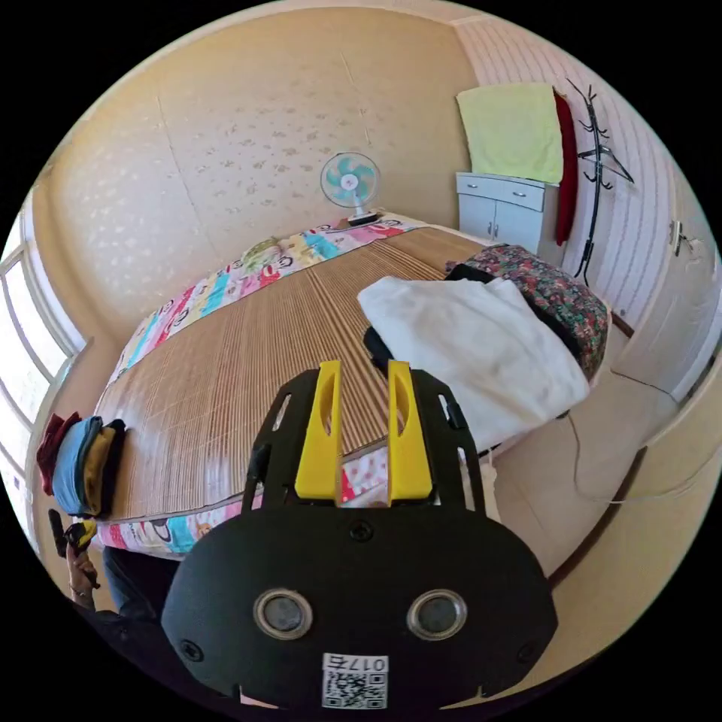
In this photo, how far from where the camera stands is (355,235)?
1154mm

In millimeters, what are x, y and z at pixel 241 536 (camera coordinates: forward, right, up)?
(40, -32, -45)

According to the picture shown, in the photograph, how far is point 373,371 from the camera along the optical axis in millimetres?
455

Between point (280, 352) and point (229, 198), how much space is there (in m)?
1.623

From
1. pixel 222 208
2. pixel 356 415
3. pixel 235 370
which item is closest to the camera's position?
pixel 356 415

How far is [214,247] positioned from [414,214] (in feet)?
5.855

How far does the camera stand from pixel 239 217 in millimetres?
1284

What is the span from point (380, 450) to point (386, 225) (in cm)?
133.2

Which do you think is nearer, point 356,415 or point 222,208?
point 356,415

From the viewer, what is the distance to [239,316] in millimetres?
777

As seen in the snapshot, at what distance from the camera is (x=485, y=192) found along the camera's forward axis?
1320 millimetres

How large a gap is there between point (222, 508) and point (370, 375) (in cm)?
41.1

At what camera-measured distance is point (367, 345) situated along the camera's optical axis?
48.7 centimetres

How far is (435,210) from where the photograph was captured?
5.475 feet

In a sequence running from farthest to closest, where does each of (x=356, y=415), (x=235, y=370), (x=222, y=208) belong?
(x=222, y=208) → (x=235, y=370) → (x=356, y=415)

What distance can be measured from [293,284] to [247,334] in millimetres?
321

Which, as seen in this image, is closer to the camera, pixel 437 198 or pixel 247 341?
pixel 247 341

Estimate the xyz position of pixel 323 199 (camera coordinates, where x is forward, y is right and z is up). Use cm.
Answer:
(141.8, -30.8, 137.9)

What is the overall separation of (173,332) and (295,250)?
0.897m

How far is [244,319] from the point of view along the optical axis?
747 mm

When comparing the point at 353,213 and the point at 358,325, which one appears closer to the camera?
the point at 358,325

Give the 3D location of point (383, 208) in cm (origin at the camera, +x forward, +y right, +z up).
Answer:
(151.5, 19.4, 135.2)

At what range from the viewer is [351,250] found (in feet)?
3.227
